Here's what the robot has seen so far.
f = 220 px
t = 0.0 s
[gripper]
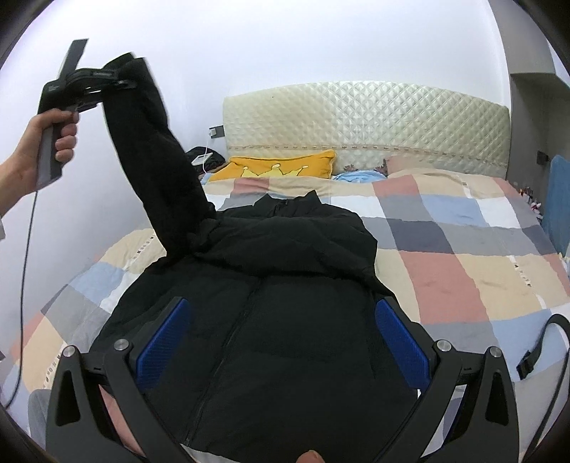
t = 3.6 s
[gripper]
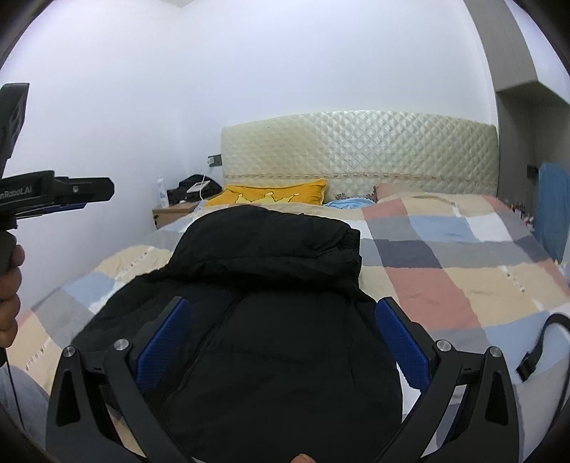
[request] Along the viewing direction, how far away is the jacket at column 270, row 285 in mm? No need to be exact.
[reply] Roughly 424 millimetres from the viewpoint.
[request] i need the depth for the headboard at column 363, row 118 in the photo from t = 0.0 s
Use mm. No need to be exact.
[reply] Depth: 950 millimetres.
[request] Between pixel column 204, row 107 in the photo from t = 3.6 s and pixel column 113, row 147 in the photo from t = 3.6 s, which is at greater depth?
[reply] Pixel column 204, row 107 in the photo from t = 3.6 s lies farther out.
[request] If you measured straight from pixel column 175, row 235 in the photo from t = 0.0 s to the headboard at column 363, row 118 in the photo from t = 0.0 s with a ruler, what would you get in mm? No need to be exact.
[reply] Roughly 1011 millimetres.
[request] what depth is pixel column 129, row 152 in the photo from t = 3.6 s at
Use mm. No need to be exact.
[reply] I'd estimate 1135 millimetres.
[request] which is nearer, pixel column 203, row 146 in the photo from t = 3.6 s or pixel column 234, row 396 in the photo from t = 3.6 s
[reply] Pixel column 234, row 396 in the photo from t = 3.6 s is nearer the lens.
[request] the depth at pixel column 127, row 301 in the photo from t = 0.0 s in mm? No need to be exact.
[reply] Somewhere near 364 millimetres.
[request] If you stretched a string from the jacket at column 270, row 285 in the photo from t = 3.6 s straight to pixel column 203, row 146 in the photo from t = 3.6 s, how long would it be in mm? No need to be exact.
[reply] My estimate is 1471 millimetres.
